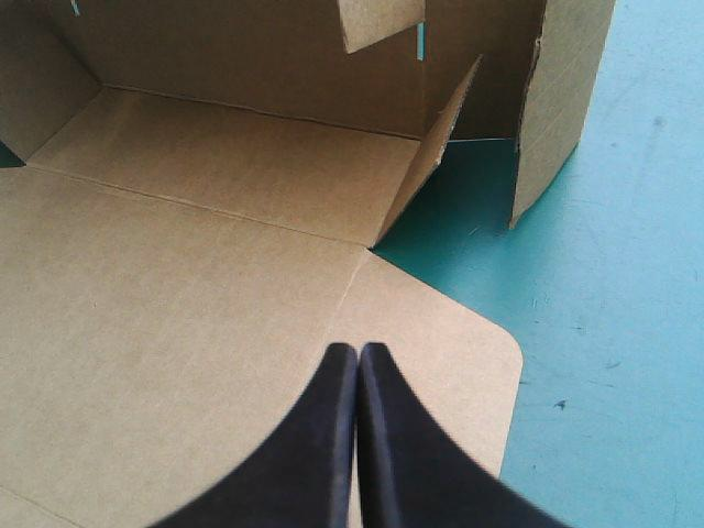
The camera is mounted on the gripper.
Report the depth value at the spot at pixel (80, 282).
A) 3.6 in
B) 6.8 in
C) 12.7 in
C
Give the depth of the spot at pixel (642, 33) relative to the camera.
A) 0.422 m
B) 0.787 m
A
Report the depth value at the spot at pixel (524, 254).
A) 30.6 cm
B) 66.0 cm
A
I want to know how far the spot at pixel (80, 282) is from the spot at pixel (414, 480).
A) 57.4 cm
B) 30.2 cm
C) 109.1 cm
B
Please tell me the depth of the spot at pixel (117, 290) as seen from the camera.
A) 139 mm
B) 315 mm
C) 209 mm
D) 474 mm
B
